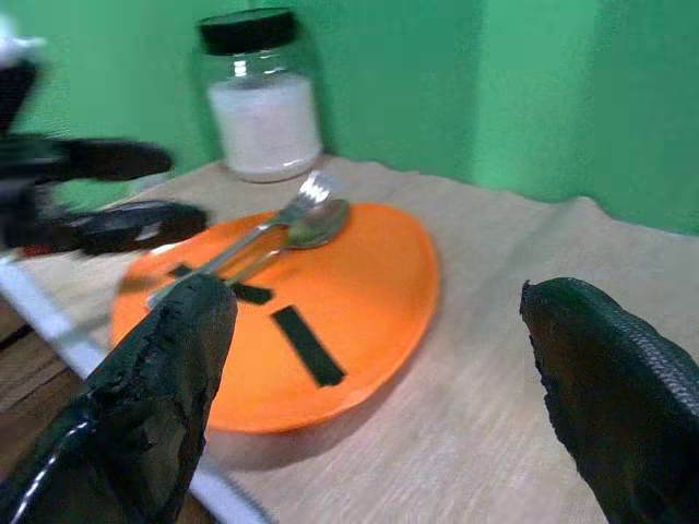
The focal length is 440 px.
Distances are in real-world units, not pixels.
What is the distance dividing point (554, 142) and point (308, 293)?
9.37 inches

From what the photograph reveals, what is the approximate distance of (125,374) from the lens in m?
0.063

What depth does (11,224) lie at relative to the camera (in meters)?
0.214

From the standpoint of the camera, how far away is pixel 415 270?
0.320 metres

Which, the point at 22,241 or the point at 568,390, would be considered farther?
the point at 22,241

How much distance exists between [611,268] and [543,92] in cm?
14.8

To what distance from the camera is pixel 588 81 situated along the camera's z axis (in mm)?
328

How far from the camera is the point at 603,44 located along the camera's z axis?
12.24 inches

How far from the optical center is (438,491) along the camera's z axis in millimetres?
205

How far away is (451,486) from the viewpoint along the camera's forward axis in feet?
0.677

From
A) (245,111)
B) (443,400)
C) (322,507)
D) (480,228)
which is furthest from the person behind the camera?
(245,111)

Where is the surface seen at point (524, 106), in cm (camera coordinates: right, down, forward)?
(14.5, -12.8, 36.6)

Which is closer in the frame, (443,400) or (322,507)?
(322,507)

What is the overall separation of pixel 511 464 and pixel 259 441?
5.02 inches

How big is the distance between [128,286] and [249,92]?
224 mm

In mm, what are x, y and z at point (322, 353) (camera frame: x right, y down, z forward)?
(-17, 57, 272)

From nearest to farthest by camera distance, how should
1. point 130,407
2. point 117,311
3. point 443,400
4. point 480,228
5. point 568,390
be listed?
1. point 130,407
2. point 568,390
3. point 443,400
4. point 117,311
5. point 480,228

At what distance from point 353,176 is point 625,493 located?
43.5 centimetres

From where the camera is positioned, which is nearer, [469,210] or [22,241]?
[22,241]

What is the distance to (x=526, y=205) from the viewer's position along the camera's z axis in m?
0.394

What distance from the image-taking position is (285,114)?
0.454 m

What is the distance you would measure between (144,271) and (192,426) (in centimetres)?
30.9

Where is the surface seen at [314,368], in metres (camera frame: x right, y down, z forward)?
(-0.022, 0.064, 0.262)
